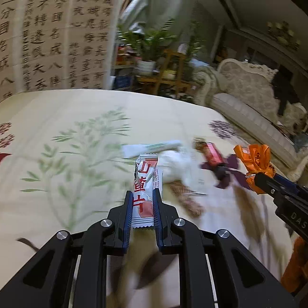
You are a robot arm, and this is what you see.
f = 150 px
Compared with the surface at column 123, row 245, the surface at column 150, row 268 is farther from the lens by 46 millimetres.
Compared with the surface at column 246, row 222, the surface at column 94, row 96 is farther from the lens by 174 millimetres.
Compared with the floral tablecloth at column 46, row 132, the surface at column 38, row 75 is farther from the lens by 311 millimetres.
Compared with the red-white snack wrapper at column 144, row 187, the surface at column 179, row 103 is farther from the lens by 298 millimetres.
The surface at column 139, row 109 has a depth from the camera of 327 millimetres.
